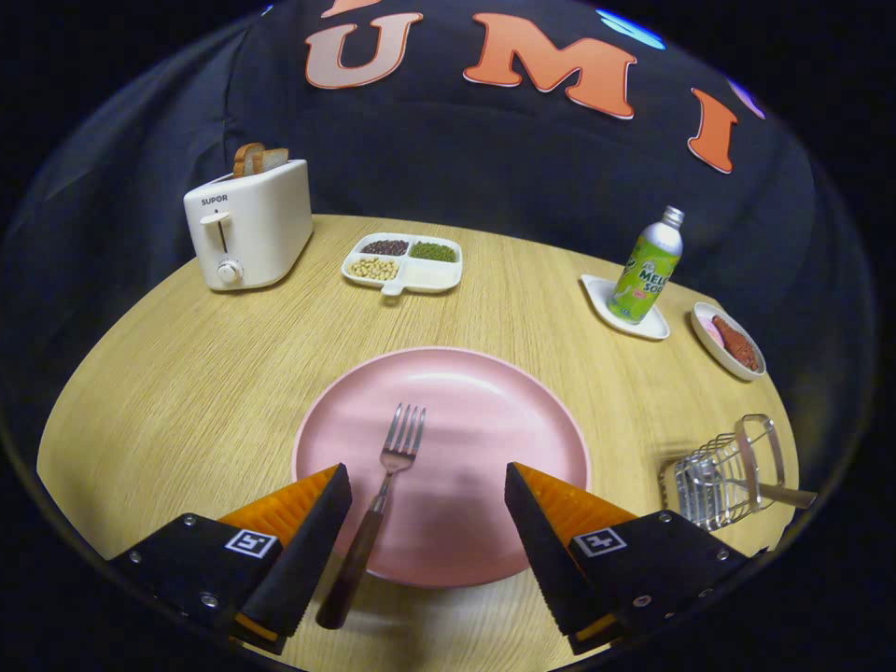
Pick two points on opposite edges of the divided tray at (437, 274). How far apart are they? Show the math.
Real size ~ 15.8 cm
Edges: (342, 264), (462, 264)
Apparent size = 462 - 342 = 120 px
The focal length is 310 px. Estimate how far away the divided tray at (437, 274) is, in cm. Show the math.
Distance from the camera = focal length * real size / apparent size = 310 * 15.8 / 120 = 40.8 cm
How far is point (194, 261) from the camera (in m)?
0.378
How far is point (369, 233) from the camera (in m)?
0.484
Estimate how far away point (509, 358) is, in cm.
29.2
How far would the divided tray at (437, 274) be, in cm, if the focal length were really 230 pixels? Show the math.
Distance from the camera = focal length * real size / apparent size = 230 * 15.8 / 120 = 30.3 cm
